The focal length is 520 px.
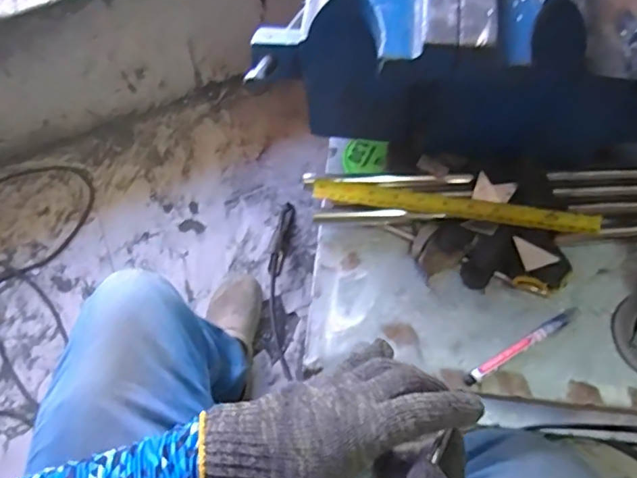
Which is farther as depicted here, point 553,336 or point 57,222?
point 57,222

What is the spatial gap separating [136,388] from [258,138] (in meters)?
0.818

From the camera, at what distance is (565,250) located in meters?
0.557

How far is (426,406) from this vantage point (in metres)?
0.345

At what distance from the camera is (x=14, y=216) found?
3.918 ft

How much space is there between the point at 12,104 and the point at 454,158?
39.10 inches

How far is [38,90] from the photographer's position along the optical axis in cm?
110.7

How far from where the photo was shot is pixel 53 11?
37.90 inches

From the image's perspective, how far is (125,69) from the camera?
114.2cm

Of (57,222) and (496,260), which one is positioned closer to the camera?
(496,260)

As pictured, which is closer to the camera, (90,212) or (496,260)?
(496,260)

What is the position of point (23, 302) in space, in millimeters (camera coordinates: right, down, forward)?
(-625, 134, 1110)

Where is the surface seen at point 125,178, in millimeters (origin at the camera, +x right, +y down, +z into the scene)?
(-450, -142, 1215)

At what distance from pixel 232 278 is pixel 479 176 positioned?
68.1cm

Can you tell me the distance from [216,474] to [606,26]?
454 millimetres

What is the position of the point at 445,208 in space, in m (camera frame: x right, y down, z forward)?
(0.131, -0.031, 0.538)

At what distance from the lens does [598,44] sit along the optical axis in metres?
0.419

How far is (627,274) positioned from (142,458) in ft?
1.627

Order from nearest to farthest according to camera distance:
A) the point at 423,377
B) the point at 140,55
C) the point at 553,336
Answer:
the point at 423,377 → the point at 553,336 → the point at 140,55

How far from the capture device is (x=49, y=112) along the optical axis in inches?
45.85

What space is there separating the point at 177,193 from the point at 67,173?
0.892ft

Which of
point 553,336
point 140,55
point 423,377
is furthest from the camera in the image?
point 140,55

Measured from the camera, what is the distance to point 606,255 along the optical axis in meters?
0.550
